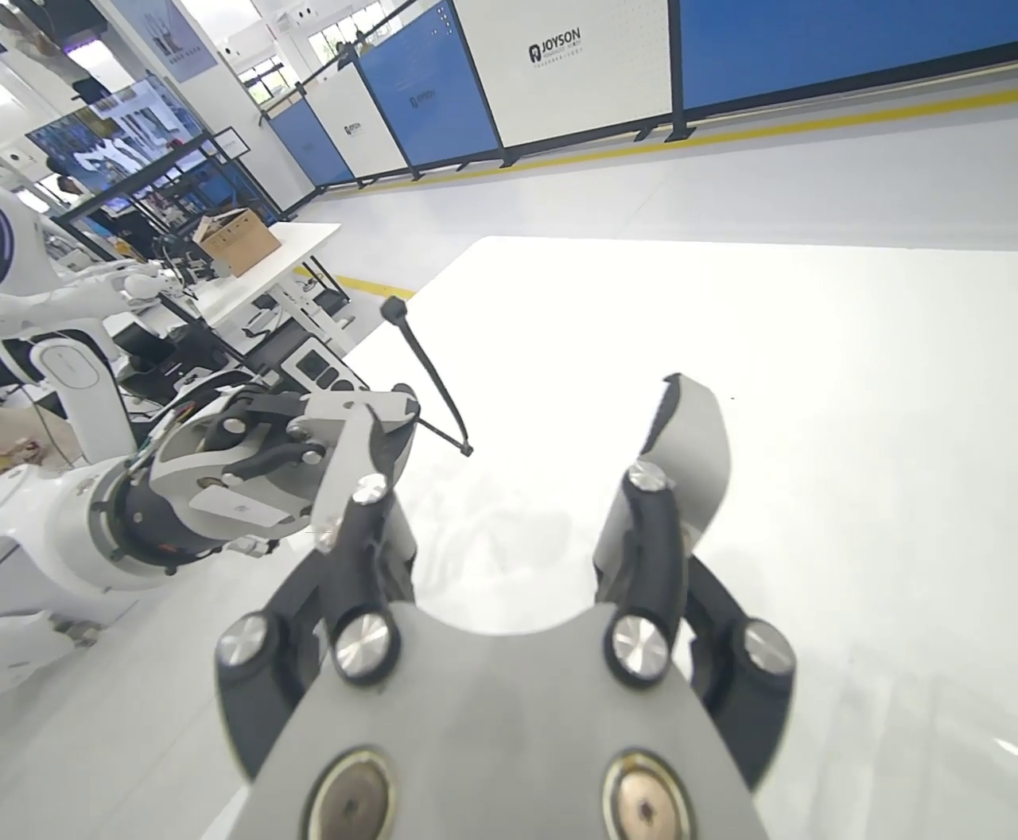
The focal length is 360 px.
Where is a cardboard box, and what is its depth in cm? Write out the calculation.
Pixel: (235, 237)
Edges: (212, 257), (258, 217)
Size in pixels = sqrt((258 - 212)^2 + (257 - 217)^2) = 61 px
Real size ≈ 22.6 cm
Depth = focal length * real size / size in pixels = 360 * 22.6 / 61 = 133.4 cm
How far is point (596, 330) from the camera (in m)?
0.416
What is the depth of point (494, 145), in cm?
282.7
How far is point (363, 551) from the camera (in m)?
0.073
